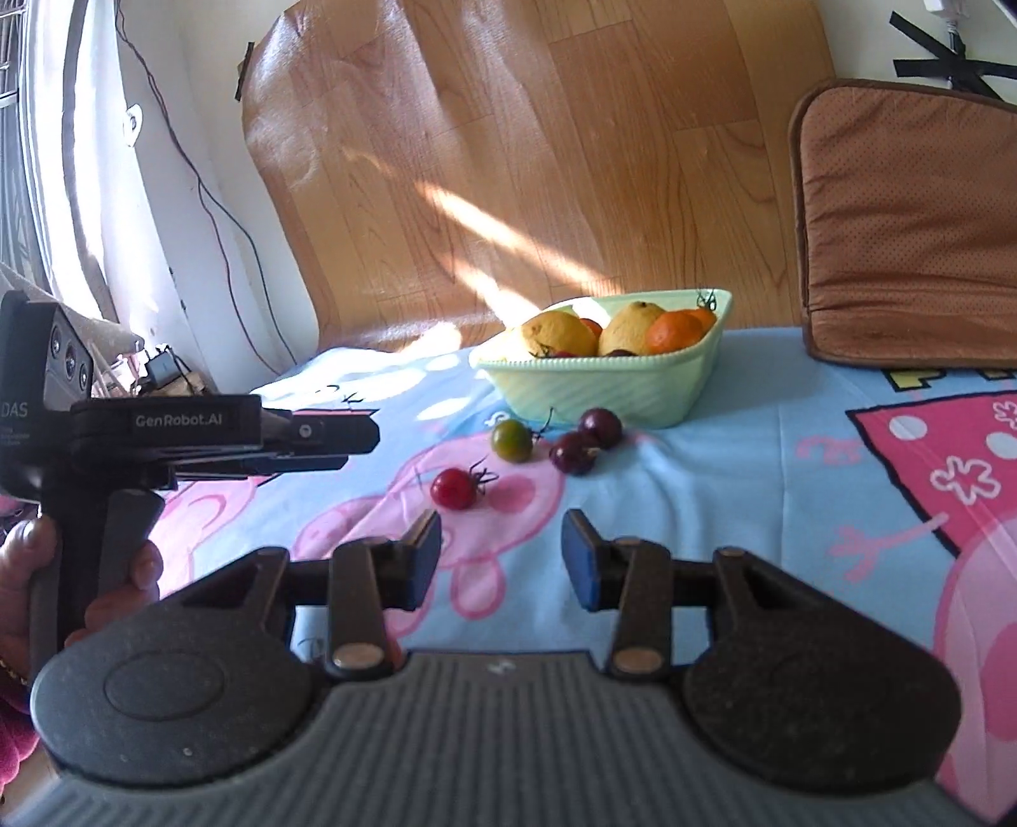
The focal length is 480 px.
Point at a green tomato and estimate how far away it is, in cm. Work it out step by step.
Pixel: (511, 439)
Endpoints: (490, 437), (534, 444)
Size in pixels = √((534 - 490)² + (444 - 437)²) = 45 px
True size ≈ 2.8 cm
Distance = focal length × true size / size in pixels = 480 × 2.8 / 45 = 29.9 cm
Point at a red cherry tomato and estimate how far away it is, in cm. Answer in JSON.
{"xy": [453, 489], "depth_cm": 26.5}
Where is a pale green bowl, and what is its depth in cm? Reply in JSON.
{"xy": [611, 387], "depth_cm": 28.1}
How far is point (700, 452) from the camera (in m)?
0.25
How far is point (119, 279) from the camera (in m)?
0.77
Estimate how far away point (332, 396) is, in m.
0.54
